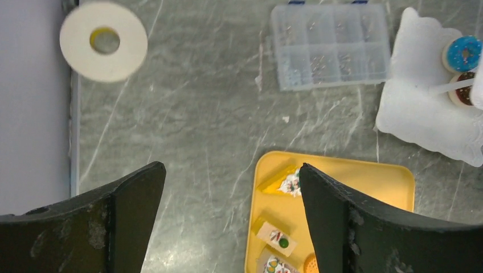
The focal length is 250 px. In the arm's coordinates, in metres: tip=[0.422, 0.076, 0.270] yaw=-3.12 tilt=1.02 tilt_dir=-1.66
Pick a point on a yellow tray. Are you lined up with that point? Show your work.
Yellow tray: pixel (383, 180)
Going straight down, the gripper lands at: (209, 167)
Gap right in the picture ~ 0.320 m
Gap up in the picture ~ -0.022 m
Picture right, in the arm's axes = (cos(yaw), sin(yaw)) = (cos(-3.12), sin(-3.12)) = (-1.000, -0.022)
Picture up, in the arm's axes = (-sin(yaw), cos(yaw)) = (0.022, -1.000)
Move = gap right * picture right + gap up * picture up = 0.320 * (-1.000, -0.022) + (-0.022) * (0.022, -1.000) = (-0.320, 0.015) m
New position = tip + move = (0.422, 0.076) + (-0.320, 0.015) = (0.102, 0.091) m
Distance to move = sqrt((-0.320)**2 + 0.015**2) = 0.320 m
Lined up (within 0.02 m)? 0.320 >= 0.02, so no
